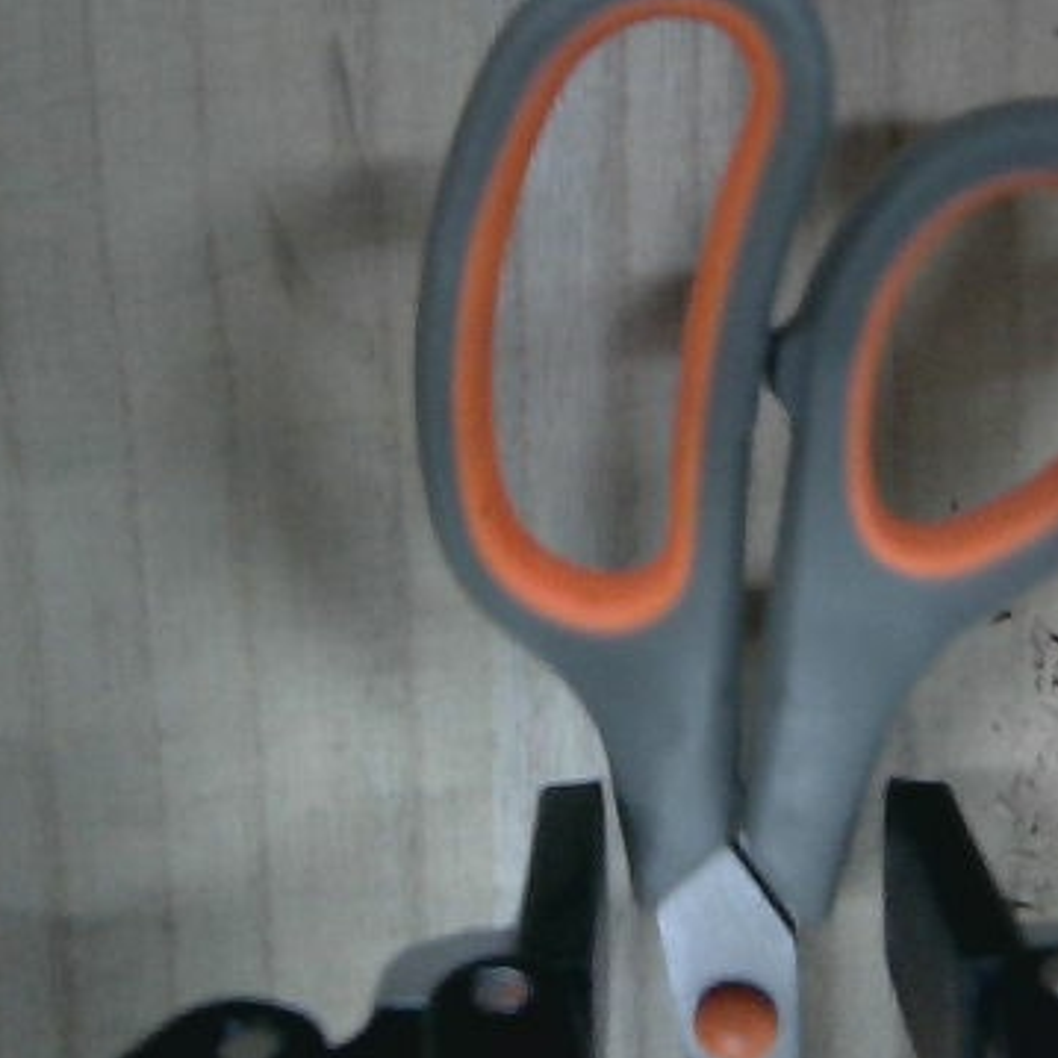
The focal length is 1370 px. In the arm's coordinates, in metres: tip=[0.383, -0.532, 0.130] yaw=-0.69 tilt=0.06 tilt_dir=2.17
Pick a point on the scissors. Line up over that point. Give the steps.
Scissors: at (735, 862)
Going straight down, the gripper lands at: (740, 867)
Gap right in the picture ≈ -0.001 m
Gap up in the picture ≈ 0.008 m
Picture right, in the arm's axes = (cos(yaw), sin(yaw)) = (cos(-0.69), sin(-0.69)) = (0.771, -0.637)
Picture up, in the arm's axes = (-sin(yaw), cos(yaw)) = (0.637, 0.771)
Move = gap right · picture right + gap up · picture up = -0.001 · (0.771, -0.637) + 0.008 · (0.637, 0.771) = (0.004, 0.007) m
Goal = tip + move = (0.383, -0.532) + (0.004, 0.007) = (0.387, -0.525) m
Distance to move = √(0.004² + 0.007²) = 0.008 m
Lined up to begin with (within 0.02 m)? 0.008 < 0.02, so yes
